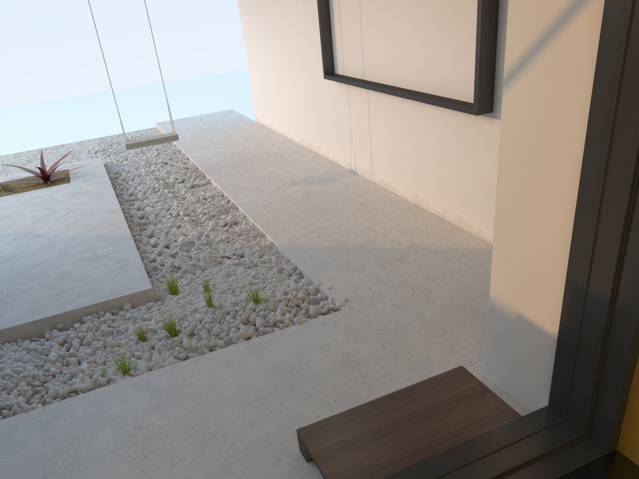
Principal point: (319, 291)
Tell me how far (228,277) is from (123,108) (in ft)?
36.3

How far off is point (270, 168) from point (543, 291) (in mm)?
3680

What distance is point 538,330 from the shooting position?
1.85 m

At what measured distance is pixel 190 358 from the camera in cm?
259

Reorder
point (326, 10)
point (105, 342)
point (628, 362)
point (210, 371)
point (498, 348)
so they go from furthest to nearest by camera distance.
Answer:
1. point (326, 10)
2. point (105, 342)
3. point (210, 371)
4. point (498, 348)
5. point (628, 362)

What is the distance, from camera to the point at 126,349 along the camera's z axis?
271cm

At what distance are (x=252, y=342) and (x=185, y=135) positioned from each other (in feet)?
15.3

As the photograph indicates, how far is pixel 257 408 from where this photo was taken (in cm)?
220

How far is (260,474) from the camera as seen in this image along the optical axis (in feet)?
6.23

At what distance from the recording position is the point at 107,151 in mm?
6314

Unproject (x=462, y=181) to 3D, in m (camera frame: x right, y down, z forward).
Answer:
(0.87, -0.67, 3.36)

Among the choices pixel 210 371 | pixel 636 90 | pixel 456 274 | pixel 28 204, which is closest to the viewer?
pixel 636 90

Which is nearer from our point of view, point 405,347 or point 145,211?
point 405,347

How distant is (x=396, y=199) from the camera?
4.07 metres

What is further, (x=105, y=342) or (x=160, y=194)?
(x=160, y=194)

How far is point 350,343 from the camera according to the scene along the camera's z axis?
252cm

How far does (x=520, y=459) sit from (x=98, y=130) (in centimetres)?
1113

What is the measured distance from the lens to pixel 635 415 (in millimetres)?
1573

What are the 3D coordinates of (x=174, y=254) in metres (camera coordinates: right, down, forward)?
(-0.95, -0.24, 3.61)

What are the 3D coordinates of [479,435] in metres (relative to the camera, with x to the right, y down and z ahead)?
(0.53, 0.48, 1.82)

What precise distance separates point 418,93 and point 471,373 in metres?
1.96

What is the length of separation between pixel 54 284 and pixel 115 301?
499 millimetres

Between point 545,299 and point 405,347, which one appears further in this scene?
point 405,347
